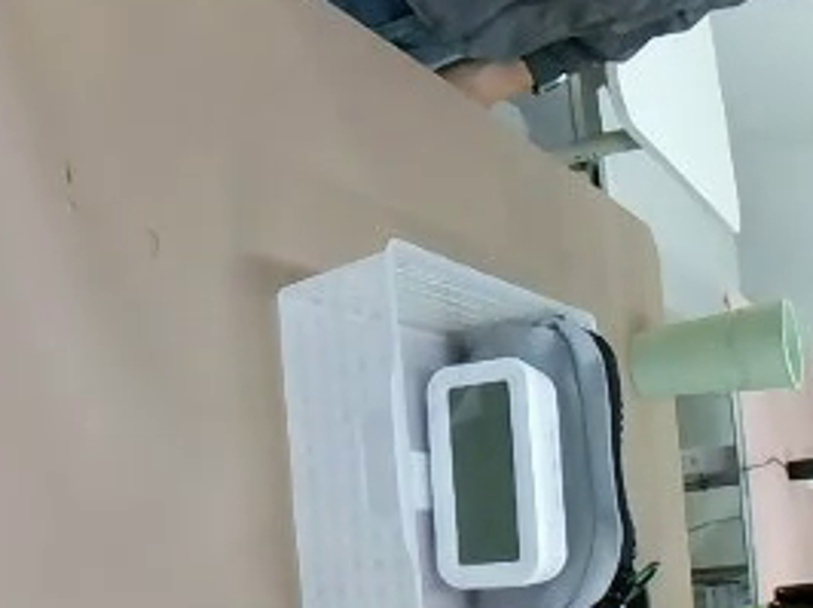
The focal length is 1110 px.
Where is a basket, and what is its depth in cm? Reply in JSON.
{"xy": [356, 481], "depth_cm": 53.0}
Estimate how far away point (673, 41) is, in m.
1.570
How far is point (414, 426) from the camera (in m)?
0.670
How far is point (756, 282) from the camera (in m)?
3.445
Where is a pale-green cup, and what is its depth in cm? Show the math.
Location: (719, 352)
Edges: (711, 316), (718, 395)
Size in pixels = √((718 - 711)² + (395 - 316)²) = 79 px
Physical size ≈ 7.6 cm
Depth = focal length × physical size / size in pixels = 1110 × 7.6 / 79 = 106.8 cm
